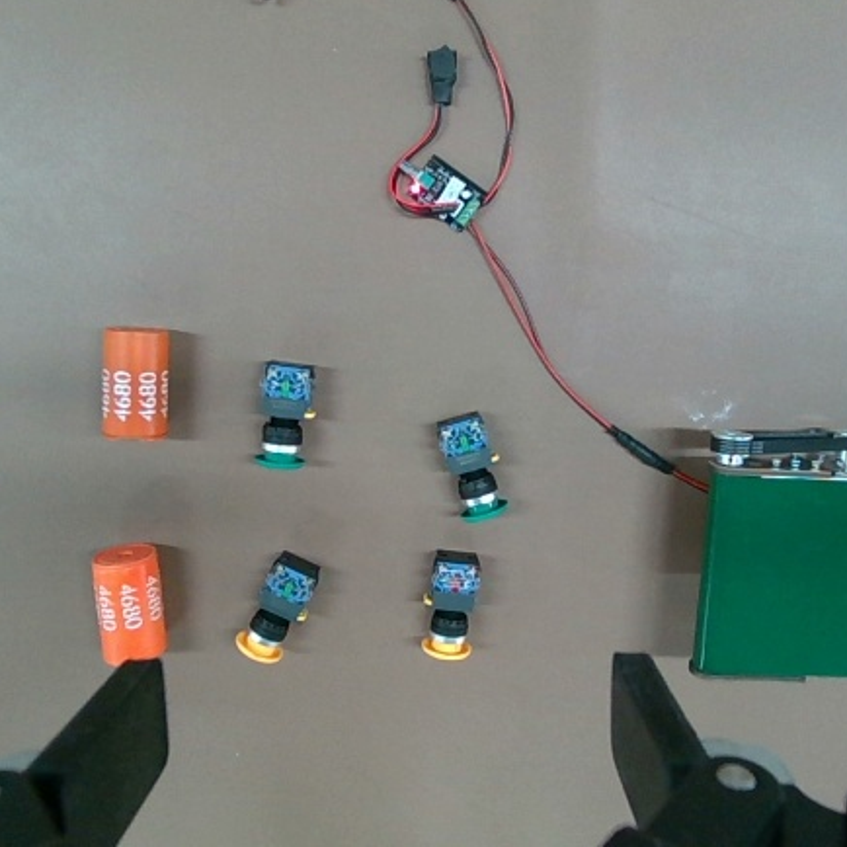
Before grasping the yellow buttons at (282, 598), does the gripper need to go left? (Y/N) Y
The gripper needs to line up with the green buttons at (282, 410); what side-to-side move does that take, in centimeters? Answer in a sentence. Centering the tool tip on the green buttons at (282, 410) calls for a sideways translation of 10.6cm left.
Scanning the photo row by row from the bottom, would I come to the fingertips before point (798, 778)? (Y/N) N.
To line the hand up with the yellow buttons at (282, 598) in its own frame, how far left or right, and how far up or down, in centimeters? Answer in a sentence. In gripper coordinates, pointing the fingers straight at the yellow buttons at (282, 598) calls for a shift of 11.1cm left and 13.3cm down.
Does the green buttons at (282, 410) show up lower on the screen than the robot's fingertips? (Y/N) N.
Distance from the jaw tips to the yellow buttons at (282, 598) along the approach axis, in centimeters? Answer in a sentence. The approach depth from the fingertips to the yellow buttons at (282, 598) is about 39.8cm.
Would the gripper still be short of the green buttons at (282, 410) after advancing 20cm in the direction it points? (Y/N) Y
